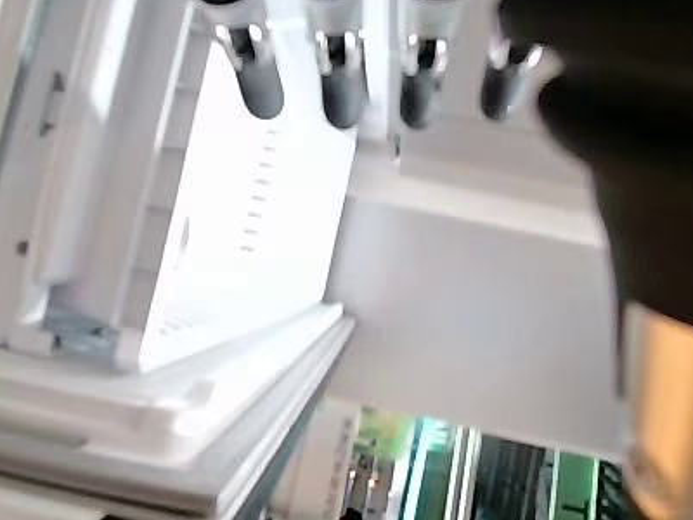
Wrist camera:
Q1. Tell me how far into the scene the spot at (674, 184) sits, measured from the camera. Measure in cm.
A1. 5.9 centimeters.

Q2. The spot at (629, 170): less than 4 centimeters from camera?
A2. No.

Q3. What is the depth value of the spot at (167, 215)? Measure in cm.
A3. 26.0 centimeters.

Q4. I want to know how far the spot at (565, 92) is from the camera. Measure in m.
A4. 0.068 meters.

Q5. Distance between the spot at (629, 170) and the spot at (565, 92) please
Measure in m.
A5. 0.013 meters.

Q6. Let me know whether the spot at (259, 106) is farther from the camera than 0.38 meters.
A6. No.

